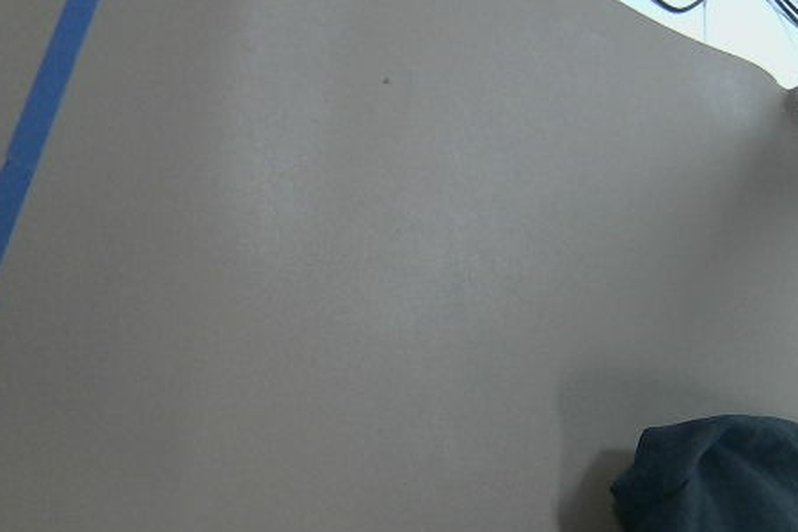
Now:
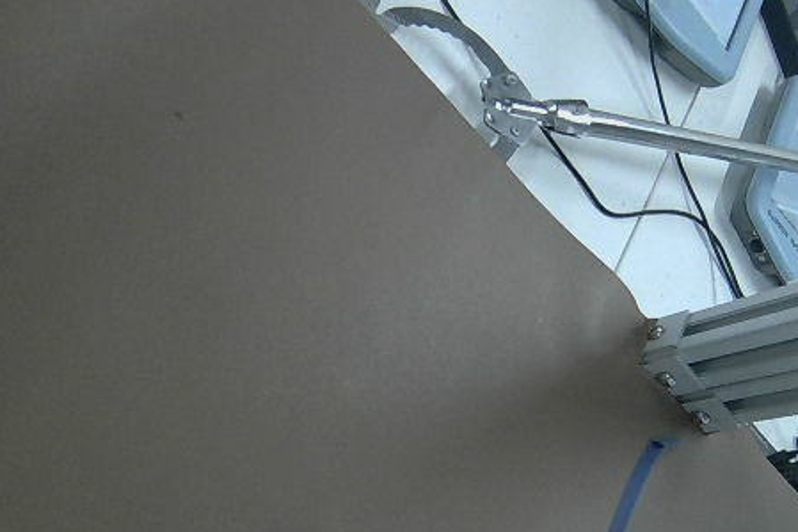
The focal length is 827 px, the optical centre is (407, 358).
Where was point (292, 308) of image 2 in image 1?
[538, 203]
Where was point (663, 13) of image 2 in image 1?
out of view
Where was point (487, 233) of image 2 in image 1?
[641, 72]
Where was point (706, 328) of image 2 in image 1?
out of view
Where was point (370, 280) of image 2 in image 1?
[579, 153]
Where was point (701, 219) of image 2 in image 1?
out of view
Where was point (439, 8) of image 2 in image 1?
out of view
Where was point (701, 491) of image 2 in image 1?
out of view
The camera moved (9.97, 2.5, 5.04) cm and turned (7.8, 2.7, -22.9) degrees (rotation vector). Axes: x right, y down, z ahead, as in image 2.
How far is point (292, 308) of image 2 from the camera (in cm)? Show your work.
In image 1: (538, 203)
Lens distortion: small
Corrected for the turn = (538, 203) rotated by (-7.8, -2.7, 22.9) degrees = (525, 369)
Parallax in x = 525 - 292 = 233 px
Pixels from centre = 525 - 407 = 118 px
Depth = (focal length × move right - pixels from centre × move ahead) / parallax = (827 × 9.97 - 118 × 5.04) / 233 = (8245.19 - 594.72) / 233 = 7650.47 / 233 = 32.8 cm
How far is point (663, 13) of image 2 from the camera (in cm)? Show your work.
In image 1: out of view, so can't triangulate
Depth by eye ≈ 68.2 cm
